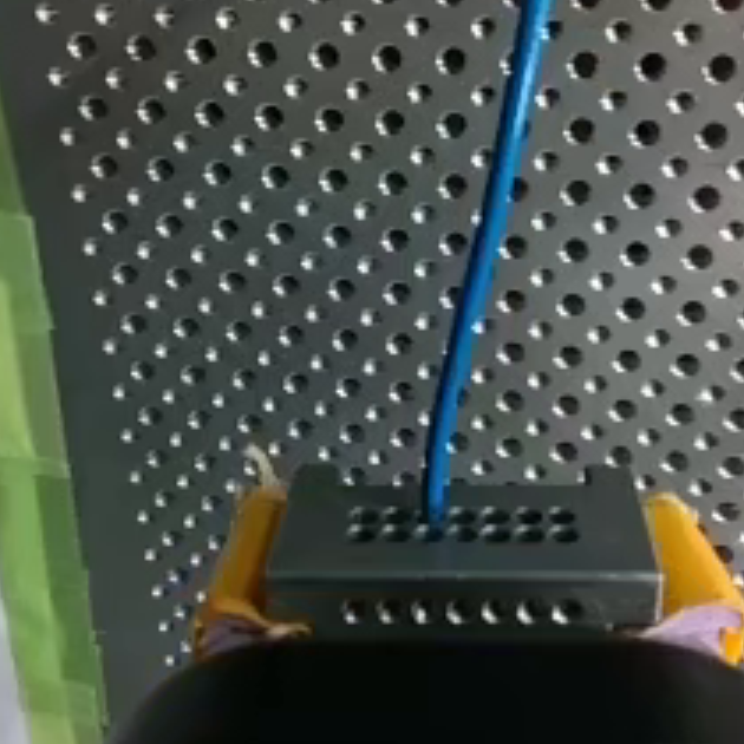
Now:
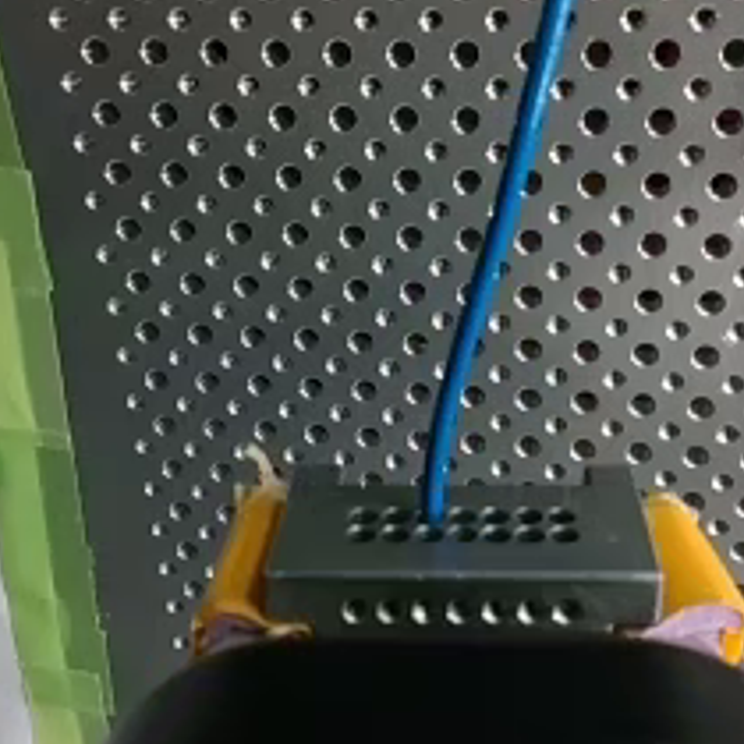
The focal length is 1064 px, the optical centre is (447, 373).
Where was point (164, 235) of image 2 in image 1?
[160, 282]
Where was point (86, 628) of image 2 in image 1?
[80, 643]
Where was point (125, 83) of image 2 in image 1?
[125, 138]
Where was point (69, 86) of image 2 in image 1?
[70, 139]
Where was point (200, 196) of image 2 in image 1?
[196, 247]
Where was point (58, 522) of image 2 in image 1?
[54, 544]
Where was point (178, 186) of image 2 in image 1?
[175, 236]
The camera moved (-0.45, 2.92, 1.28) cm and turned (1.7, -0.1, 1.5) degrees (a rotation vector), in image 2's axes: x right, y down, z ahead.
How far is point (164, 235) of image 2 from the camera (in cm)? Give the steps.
In image 1: (160, 282)
Lens distortion: small
With the camera's turn undone = (160, 282) rotated by (-1.7, 0.1, -1.5) degrees = (161, 321)
Shift in y = 321 - 235 = 86 px
Pixels from centre = 321 - 373 = -52 px
Depth = (focal length × move down - pixels from centre × move ahead) / shift = (1064 × 2.92 - (-52) × 1.28) / 86 = (3106.88 - (-66.56)) / 86 = 3173.44 / 86 = 36.9 cm
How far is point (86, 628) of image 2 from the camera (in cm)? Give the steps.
In image 1: (80, 643)
Lens distortion: small
With the camera's turn undone = (80, 643) rotated by (-1.7, 0.1, -1.5) degrees = (87, 686)
Shift in y = 686 - 628 = 58 px
Pixels from centre = 686 - 373 = 313 px
Depth = (focal length × move down - pixels from centre × move ahead) / shift = (1064 × 2.92 - 313 × 1.28) / 58 = (3106.88 - 400.64) / 58 = 2706.24 / 58 = 46.7 cm
